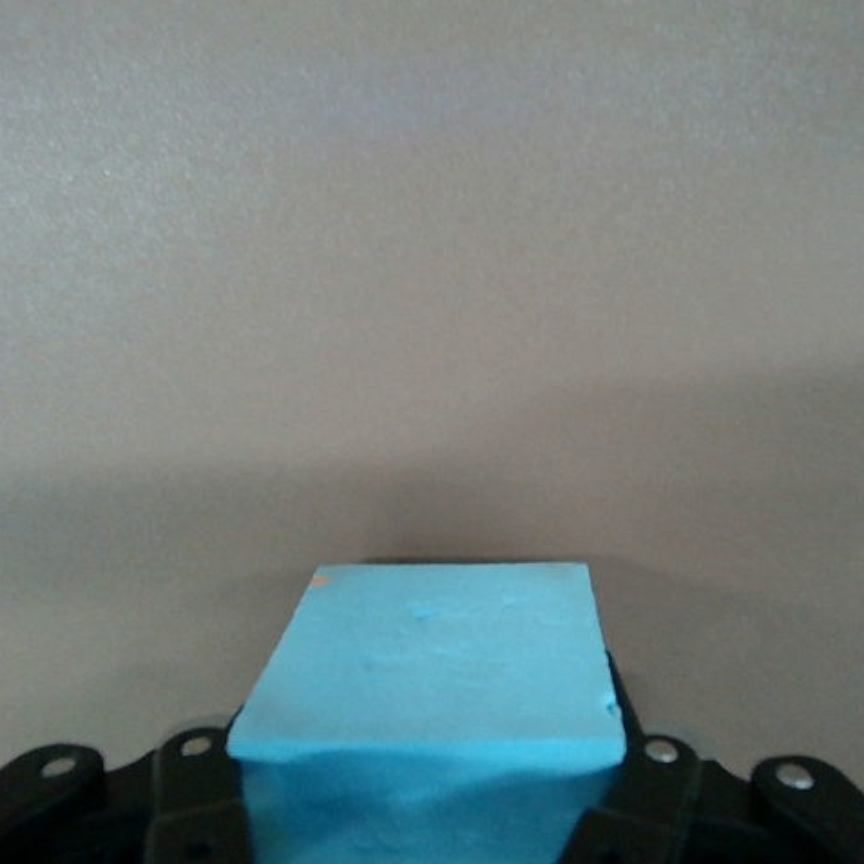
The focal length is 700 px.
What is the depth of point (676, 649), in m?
0.172
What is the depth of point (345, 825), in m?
0.107
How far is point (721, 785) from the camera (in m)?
0.113
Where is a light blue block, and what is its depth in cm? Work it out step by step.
Location: (428, 718)
Edges: (241, 713), (618, 713)
Span in the image = 618 - 241 = 377 px
Physical span ≈ 5.9 cm
Depth = focal length · physical span / span in the image = 700 · 5.9 / 377 = 11.0 cm
